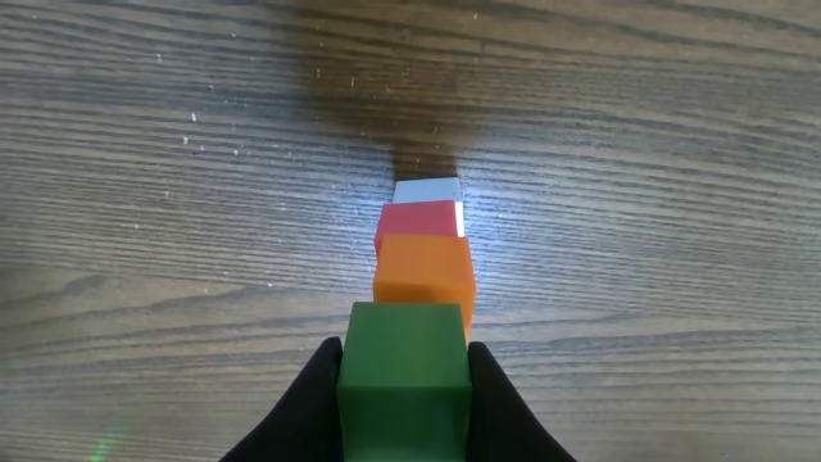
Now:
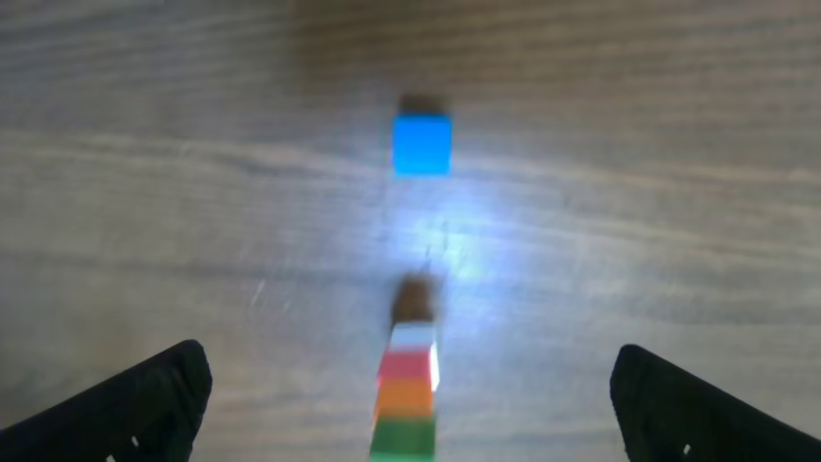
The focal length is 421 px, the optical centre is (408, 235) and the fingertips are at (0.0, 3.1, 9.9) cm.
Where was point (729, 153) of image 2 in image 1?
out of view
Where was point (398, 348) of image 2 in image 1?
[409, 200]
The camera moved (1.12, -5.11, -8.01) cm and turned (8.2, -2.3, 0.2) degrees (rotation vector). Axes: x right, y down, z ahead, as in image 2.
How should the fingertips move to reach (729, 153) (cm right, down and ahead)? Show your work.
In image 1: out of view, so can't triangulate
Depth: about 21.5 cm
Right of the camera: about 16.6 cm
Down from the camera: about -4.2 cm
From the fingertips = (right, down, depth) - fingertips = (16.6, -4.2, 21.5) - (0.0, 3.1, 9.9) = (16.6, -7.3, 11.6) cm
Between the fingers? no
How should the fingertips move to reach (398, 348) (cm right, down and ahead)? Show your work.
In image 1: (409, 200)
Lens distortion: small
Without the rotation = (409, 200) rotated by (-8.2, 2.3, -0.2) degrees = (426, 260)
Shift in y = 260 - 348 = -88 px
Pixels from centre = 260 - 235 = 25 px
Depth = (focal length * move down - pixels from centre * move ahead) / shift = (421 * (-5.11) - 25 * (-8.01)) / (-88) = (-2151.31 - (-200.25)) / (-88) = -1951.06 / (-88) = 22.2 cm
Right of the camera = (x - centre x) * depth / focal length = (398 - 408) * 22.2 / 421 = -0.5 cm
Down from the camera = (y - centre y) * depth / focal length = (348 - 235) * 22.2 / 421 = 6.0 cm
From the fingertips = (right, down, depth) - fingertips = (-0.5, 6.0, 22.2) - (0.0, 3.1, 9.9) = (-0.5, 2.9, 12.3) cm
Between the fingers? no
